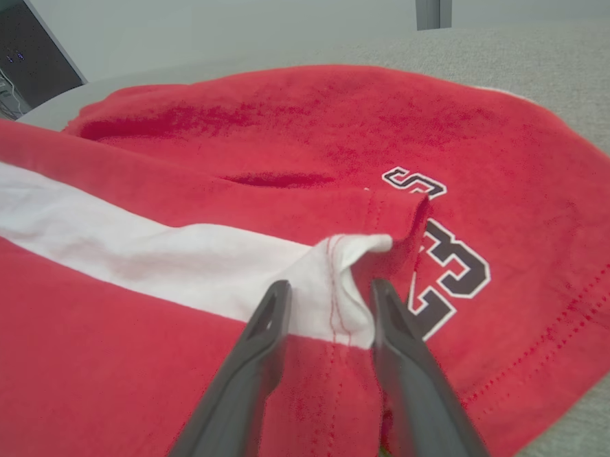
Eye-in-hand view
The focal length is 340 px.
Operator: How much larger is the depth of point x=431, y=9 than that of point x=187, y=94? I need it in millimetres.
Robot: 384 mm.
Operator: How much larger is the depth of point x=58, y=340 than that of point x=584, y=338? I need it in millimetres.
Robot: 42 mm.
Operator: How much larger is the depth of point x=20, y=69 than that of point x=564, y=208? I need it in millimetres.
Robot: 1686 mm.
Operator: From the camera, how far is point x=456, y=206? I need it in millimetres.
Robot: 127 mm.
Operator: How long would a straight line from point x=20, y=69 to point x=187, y=94 be? I need it in millimetres.
Robot: 2232 mm.
